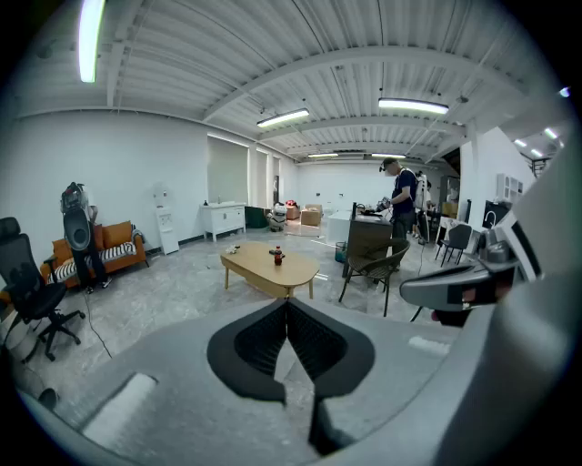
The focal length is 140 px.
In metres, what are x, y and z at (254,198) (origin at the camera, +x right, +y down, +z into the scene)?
(-1.122, -1.104, 4.455)

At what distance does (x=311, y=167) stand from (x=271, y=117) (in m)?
3.566

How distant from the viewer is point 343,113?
2.403 metres

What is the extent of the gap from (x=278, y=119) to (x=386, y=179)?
14.616ft

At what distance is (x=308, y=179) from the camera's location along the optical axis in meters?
5.733

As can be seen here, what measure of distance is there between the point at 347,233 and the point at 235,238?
2.463 metres

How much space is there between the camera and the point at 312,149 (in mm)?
4747

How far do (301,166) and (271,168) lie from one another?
1497 mm

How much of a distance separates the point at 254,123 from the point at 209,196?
7.372 ft

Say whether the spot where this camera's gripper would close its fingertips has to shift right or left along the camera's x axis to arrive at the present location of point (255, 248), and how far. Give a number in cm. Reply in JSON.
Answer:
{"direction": "left", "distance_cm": 34.0}

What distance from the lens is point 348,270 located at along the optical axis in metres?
1.650

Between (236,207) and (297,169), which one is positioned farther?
(297,169)

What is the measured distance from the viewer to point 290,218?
528.5 centimetres

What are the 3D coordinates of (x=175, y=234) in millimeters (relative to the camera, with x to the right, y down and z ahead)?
(-2117, 47, 2167)

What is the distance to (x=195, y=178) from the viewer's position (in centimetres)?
262.5

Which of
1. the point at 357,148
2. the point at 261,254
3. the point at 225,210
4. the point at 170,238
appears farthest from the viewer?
the point at 357,148

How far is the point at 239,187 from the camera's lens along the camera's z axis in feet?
13.028

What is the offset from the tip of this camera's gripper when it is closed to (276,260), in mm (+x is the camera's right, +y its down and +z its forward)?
(-94, 174, 957)

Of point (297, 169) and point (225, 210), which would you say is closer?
point (225, 210)

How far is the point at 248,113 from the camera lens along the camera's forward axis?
252.6cm

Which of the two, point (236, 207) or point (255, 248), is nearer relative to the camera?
point (255, 248)

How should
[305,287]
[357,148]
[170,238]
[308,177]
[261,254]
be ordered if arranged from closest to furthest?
[261,254], [305,287], [170,238], [357,148], [308,177]

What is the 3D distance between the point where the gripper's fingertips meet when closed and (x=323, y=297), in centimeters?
141.2

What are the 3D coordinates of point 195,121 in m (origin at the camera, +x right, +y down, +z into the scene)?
(-1.989, -2.398, 2.171)

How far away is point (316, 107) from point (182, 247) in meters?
4.082

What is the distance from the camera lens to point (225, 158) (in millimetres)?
3315

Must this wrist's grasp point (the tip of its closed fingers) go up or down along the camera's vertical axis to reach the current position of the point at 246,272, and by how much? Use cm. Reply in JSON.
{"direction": "down", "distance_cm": 27.2}
